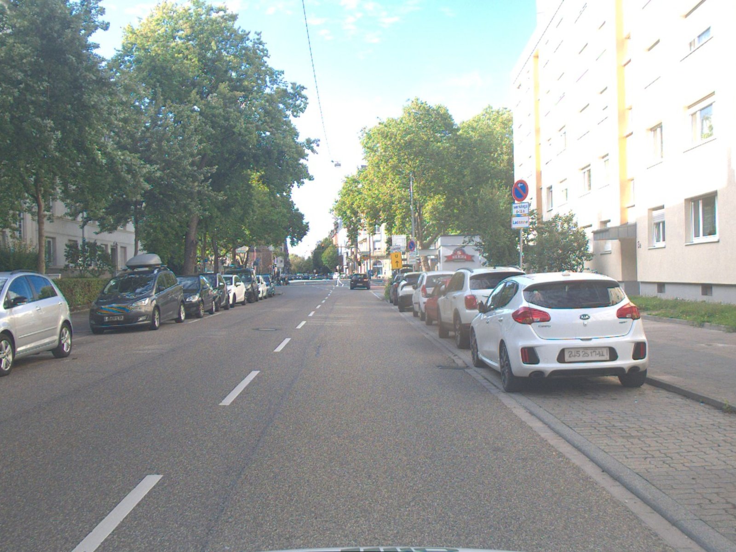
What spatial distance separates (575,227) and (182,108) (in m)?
21.9

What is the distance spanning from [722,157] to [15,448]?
65.5 ft

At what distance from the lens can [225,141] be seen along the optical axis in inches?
1765

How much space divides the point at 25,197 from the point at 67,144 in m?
2.22

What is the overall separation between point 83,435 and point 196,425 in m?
1.09

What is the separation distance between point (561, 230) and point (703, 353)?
23065mm

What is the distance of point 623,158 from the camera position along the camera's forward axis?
30.1 m

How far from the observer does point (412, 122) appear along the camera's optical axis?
72.5m

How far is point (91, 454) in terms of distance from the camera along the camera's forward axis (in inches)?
242

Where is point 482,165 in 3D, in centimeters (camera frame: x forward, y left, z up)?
(7732, -1188, 1093)

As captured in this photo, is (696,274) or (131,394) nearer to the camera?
(131,394)

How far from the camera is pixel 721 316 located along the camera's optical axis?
16.9 meters

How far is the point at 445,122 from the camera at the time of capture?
77625 mm

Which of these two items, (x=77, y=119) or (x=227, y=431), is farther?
(x=77, y=119)

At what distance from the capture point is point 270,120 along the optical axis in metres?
46.8

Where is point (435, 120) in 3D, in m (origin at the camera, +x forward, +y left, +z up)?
(78.43, -7.11, 15.68)

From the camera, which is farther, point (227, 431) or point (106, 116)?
point (106, 116)

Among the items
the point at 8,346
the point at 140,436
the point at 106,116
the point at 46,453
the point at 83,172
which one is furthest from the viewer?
the point at 83,172

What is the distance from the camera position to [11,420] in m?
7.37

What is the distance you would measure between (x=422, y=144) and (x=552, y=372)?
6847 centimetres

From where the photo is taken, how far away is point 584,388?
30.7 ft

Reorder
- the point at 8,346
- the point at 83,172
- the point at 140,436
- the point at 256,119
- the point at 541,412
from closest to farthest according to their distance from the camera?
the point at 140,436, the point at 541,412, the point at 8,346, the point at 83,172, the point at 256,119

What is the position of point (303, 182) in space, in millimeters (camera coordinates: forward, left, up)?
(45582, 3985, 5480)
